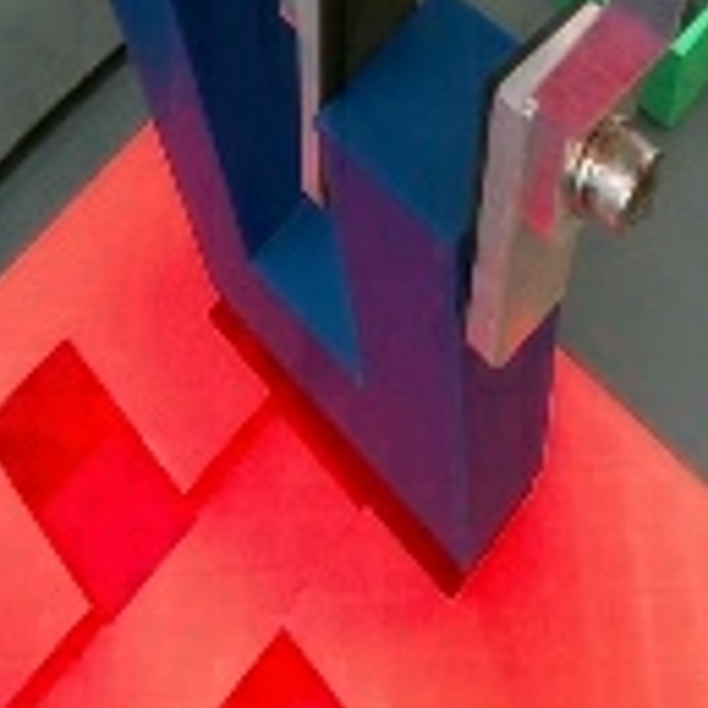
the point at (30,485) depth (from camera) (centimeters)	28.8
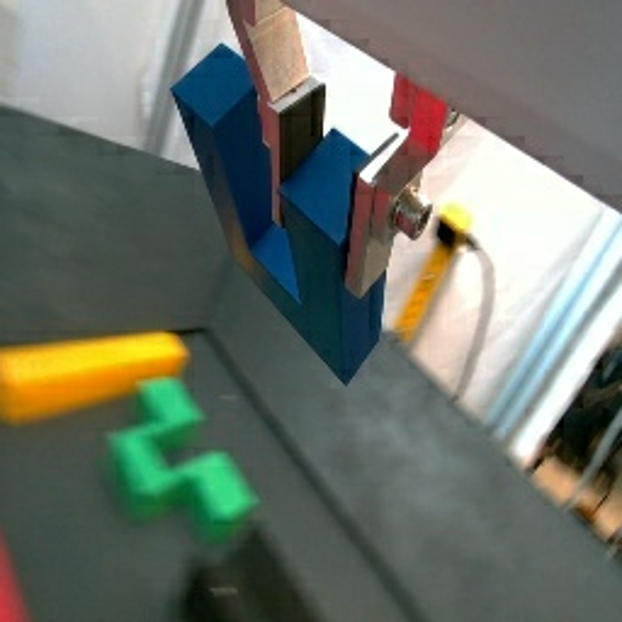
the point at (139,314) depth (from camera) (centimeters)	53.8
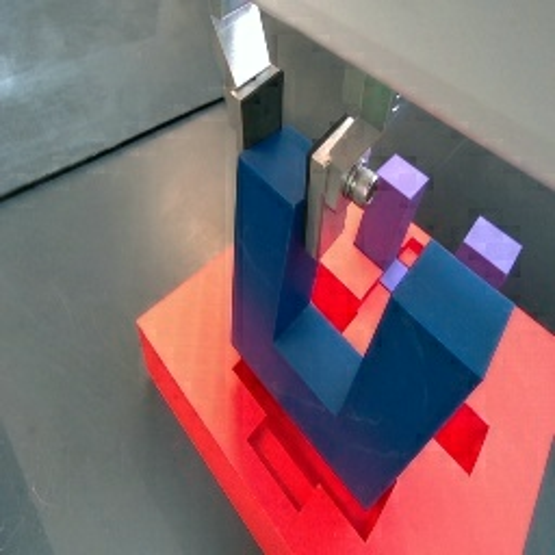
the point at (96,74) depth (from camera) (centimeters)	38.8
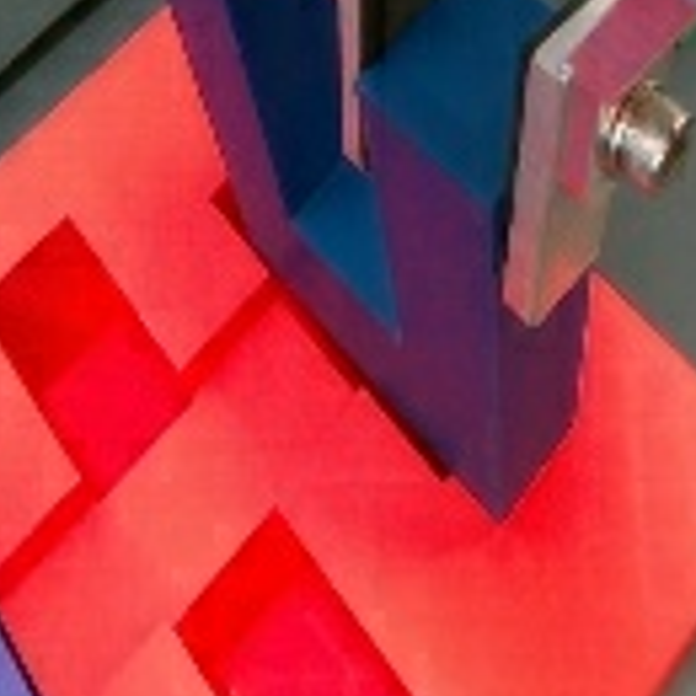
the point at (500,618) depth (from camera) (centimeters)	19.9
